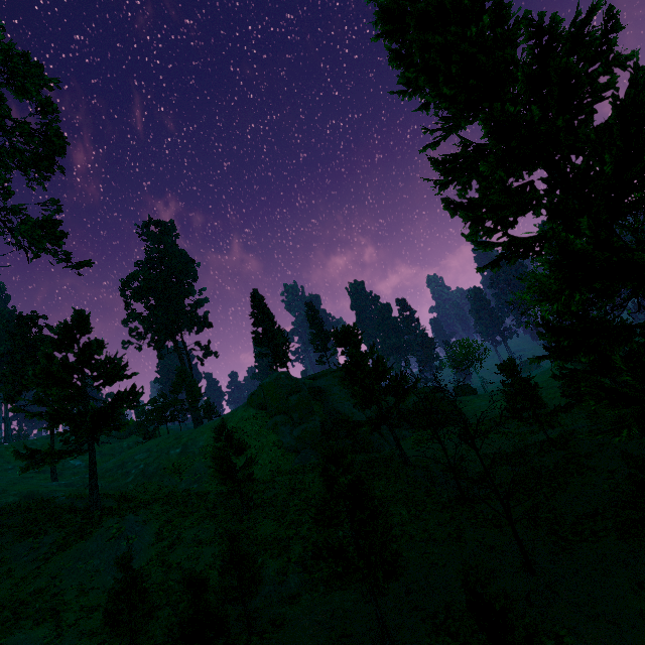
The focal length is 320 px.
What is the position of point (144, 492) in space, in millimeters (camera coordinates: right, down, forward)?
(-16728, 15970, 30328)

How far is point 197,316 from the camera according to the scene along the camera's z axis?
57.7 meters

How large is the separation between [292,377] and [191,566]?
22273 mm

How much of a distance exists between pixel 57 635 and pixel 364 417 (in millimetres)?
26911

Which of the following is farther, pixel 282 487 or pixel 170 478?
pixel 170 478

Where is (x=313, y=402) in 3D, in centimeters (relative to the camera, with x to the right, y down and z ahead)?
(-107, 1005, 4044)

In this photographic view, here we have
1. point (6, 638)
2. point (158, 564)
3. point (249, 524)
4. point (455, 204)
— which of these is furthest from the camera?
point (249, 524)

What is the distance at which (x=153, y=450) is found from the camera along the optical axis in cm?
3806

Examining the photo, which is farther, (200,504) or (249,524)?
(200,504)

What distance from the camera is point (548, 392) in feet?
128

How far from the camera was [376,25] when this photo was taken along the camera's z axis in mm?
15234

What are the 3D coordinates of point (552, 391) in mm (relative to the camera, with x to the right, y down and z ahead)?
(27781, 8328, 38906)

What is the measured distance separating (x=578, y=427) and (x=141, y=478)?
38.8 metres

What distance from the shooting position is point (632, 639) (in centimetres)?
800

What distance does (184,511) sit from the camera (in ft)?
74.3

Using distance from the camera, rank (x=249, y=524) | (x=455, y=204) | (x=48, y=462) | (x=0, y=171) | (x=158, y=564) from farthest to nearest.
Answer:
(x=0, y=171), (x=48, y=462), (x=249, y=524), (x=158, y=564), (x=455, y=204)

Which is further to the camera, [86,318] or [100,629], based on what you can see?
[86,318]

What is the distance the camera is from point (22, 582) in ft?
56.0

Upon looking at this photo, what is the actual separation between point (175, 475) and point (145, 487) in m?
2.83

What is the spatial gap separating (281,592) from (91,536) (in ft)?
43.9

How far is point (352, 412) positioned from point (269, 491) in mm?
14237

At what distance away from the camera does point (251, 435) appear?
35250mm

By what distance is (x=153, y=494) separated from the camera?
29656mm
